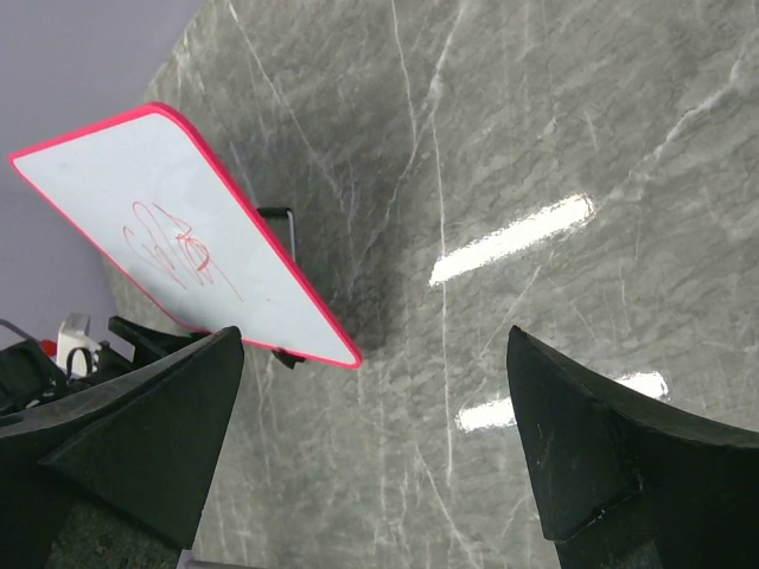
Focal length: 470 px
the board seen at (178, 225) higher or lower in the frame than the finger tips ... higher
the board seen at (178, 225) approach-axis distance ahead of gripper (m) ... 0.211
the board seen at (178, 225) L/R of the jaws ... left
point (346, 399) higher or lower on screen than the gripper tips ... lower
